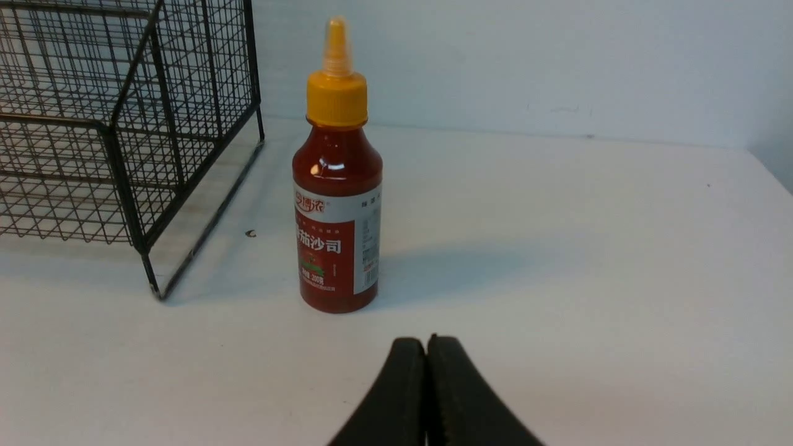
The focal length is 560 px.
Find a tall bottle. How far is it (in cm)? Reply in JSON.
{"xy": [337, 163], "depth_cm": 29.2}
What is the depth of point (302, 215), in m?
0.32
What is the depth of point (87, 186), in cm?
46.6
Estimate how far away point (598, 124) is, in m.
0.56
